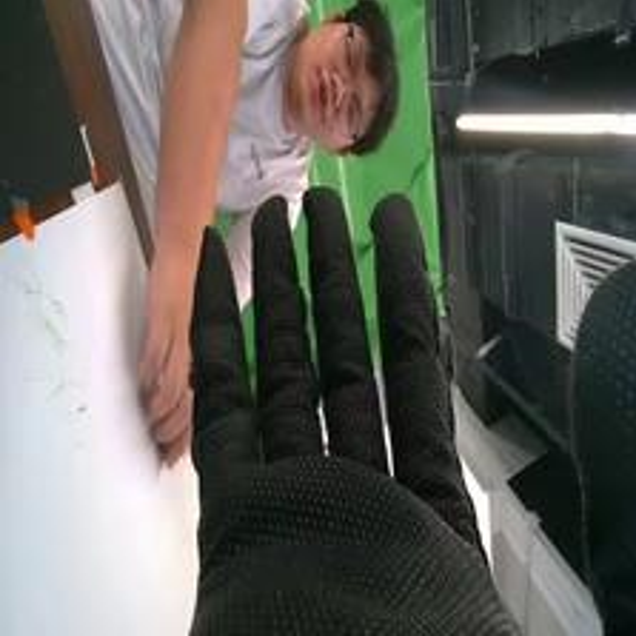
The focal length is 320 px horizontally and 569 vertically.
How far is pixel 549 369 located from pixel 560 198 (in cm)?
88.6

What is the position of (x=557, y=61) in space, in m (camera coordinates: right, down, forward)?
(1.372, -0.827, 1.805)

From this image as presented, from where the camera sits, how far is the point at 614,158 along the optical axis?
1548 millimetres

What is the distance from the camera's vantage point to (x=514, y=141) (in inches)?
80.99

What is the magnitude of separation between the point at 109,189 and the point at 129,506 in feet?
0.68

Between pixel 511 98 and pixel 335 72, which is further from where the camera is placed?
pixel 511 98

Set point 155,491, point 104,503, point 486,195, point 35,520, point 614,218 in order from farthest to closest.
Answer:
point 486,195 > point 614,218 > point 155,491 > point 104,503 > point 35,520

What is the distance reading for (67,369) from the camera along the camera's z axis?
0.25 metres

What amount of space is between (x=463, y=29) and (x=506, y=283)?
1.04 metres

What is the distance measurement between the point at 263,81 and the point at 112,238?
39.3cm

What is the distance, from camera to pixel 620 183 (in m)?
1.54

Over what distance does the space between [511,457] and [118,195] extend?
334.9cm

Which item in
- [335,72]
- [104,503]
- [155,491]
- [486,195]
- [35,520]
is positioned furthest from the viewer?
[486,195]

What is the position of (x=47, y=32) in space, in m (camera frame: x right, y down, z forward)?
(-0.257, -0.152, 0.306)

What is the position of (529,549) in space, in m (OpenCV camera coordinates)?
(1.655, 1.019, 2.487)

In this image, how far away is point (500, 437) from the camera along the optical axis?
3.11 m

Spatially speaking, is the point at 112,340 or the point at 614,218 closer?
the point at 112,340

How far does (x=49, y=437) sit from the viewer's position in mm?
219

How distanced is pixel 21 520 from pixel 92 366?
10.6cm

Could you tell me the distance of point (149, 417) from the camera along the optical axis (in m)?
0.36

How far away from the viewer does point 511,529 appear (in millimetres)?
2640

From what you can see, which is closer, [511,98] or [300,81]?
[300,81]

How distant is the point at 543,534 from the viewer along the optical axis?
7.934 ft
